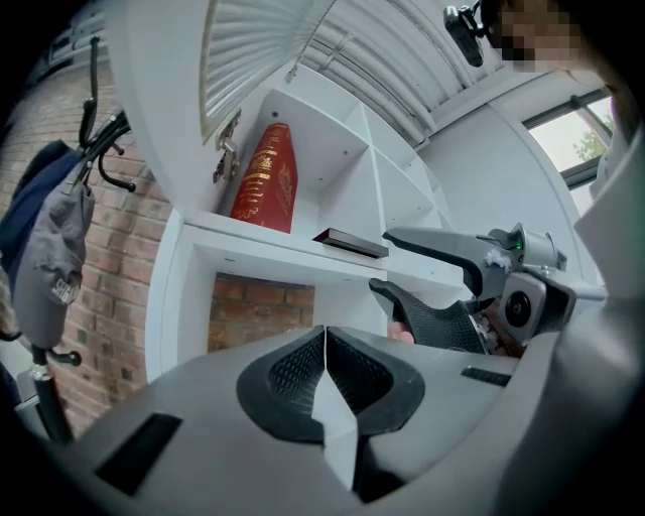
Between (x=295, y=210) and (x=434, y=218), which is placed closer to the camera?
(x=295, y=210)

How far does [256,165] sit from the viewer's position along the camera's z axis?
8.88 inches

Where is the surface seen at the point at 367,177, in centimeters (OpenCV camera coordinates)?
(10.4, -18.7, 33.3)

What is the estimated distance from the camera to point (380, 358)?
6.4 cm

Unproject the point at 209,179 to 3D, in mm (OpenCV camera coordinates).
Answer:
(-131, -88, 140)

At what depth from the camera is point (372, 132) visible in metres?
0.554

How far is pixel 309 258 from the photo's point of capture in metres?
0.182

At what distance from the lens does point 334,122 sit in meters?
0.291

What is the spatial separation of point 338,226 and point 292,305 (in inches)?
11.25

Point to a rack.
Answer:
(52,403)

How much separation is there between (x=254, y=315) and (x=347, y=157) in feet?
1.731

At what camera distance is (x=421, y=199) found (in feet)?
1.706

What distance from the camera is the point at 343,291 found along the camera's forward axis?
0.328 m

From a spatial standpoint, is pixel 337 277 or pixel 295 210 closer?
pixel 337 277

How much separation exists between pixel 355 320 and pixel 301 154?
44.3cm

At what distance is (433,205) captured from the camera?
0.546 meters

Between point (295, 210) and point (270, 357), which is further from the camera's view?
point (295, 210)

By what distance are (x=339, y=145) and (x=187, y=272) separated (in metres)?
0.424
